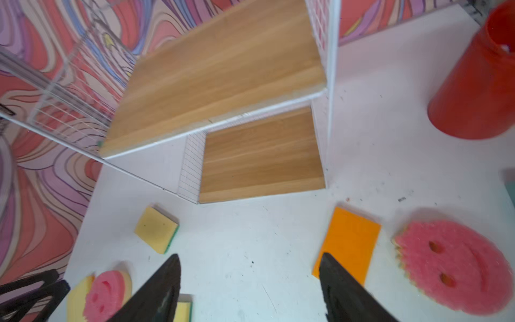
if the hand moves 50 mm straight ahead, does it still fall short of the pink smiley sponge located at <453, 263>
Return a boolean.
true

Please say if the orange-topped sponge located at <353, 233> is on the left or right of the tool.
It's right for the orange-topped sponge located at <353, 233>.

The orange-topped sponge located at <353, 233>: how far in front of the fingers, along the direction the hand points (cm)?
Roughly 16 cm ahead of the tips.

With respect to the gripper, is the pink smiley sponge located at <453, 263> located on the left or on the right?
Pretty sure it's right.

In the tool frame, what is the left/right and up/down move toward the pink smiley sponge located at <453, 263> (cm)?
To line the gripper up with the pink smiley sponge located at <453, 263> in its own frame, it should move 26 cm to the right and 12 cm down.

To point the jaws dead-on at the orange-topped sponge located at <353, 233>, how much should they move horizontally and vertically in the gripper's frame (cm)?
It's 18 cm to the right and 15 cm down in the gripper's frame.

